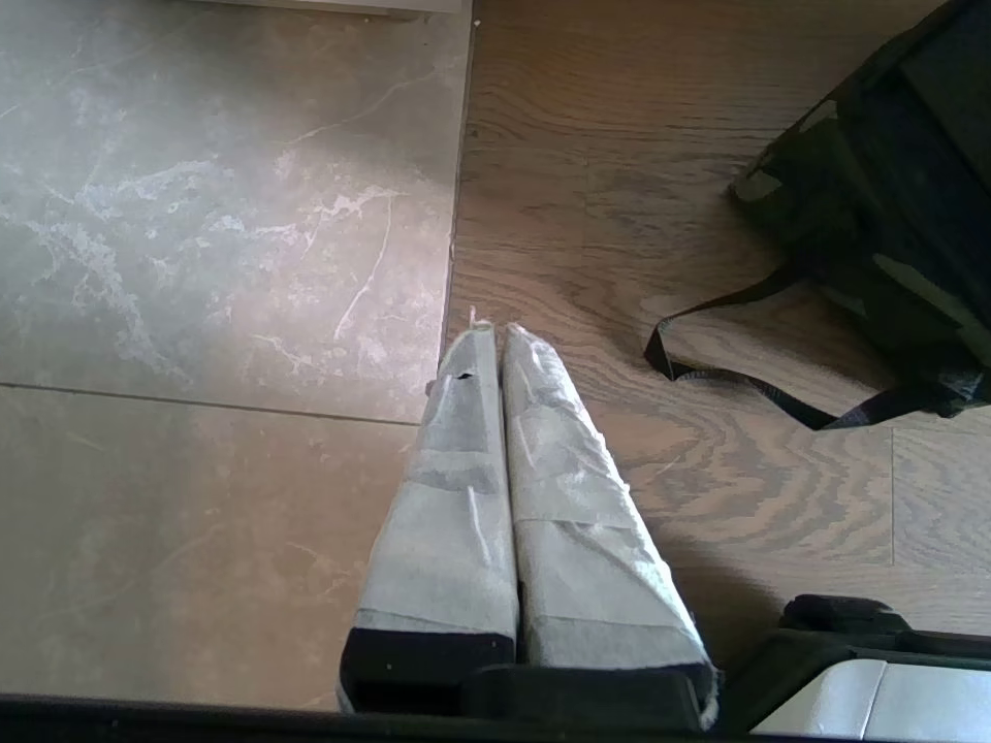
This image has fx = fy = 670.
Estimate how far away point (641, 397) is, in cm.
63.7
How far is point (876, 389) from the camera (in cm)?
63.6
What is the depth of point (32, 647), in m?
0.597
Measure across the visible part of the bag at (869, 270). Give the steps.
True span ≈ 30.7 cm
Opposite edges: (869, 60), (869, 423)
Apparent span = 423 - 60 = 363 px
